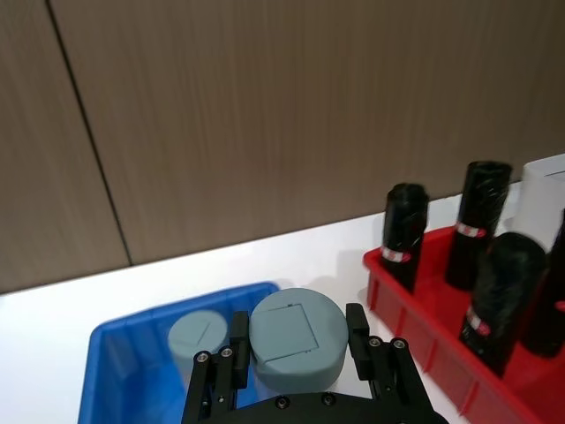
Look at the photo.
measured depth of the blue box seen at (124,379) (cm) = 33.5
the point at (18,286) range from camera (cm) = 46.1
camera-to-point at (441,107) distance (cm) = 57.2
